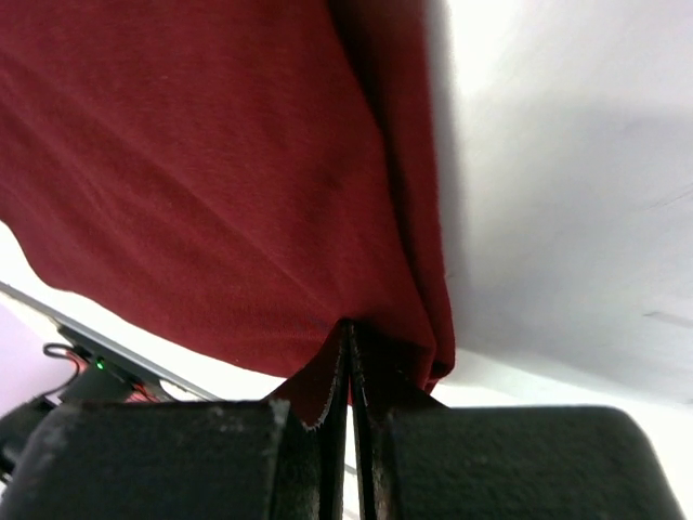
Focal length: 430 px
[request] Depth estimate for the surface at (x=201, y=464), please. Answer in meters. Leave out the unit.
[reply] 0.031
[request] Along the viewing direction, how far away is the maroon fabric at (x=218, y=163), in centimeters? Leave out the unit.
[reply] 11.2
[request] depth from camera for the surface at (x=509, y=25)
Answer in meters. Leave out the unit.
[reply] 0.061
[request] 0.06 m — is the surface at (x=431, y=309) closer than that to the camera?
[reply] No.
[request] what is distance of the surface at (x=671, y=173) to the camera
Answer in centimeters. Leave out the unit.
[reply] 6.6
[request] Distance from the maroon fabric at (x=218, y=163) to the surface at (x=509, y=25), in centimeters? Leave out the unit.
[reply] 7.8
